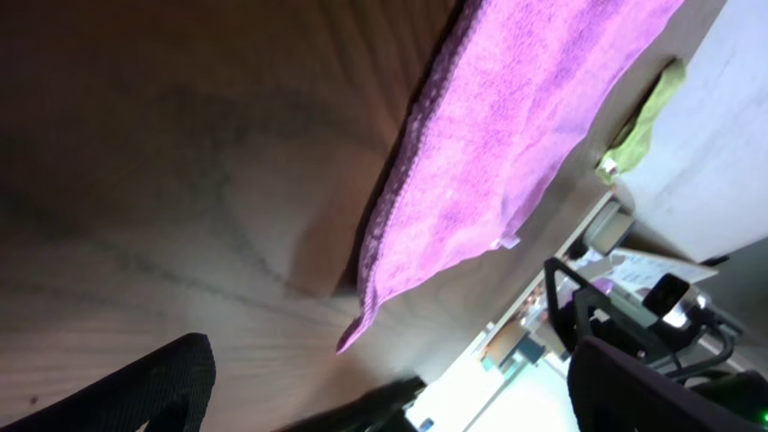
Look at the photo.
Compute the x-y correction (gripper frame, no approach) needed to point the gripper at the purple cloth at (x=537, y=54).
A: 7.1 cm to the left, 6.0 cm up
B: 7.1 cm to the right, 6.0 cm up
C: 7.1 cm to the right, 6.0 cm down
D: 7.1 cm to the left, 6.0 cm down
B
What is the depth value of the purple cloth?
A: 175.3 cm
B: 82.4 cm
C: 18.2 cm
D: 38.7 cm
C
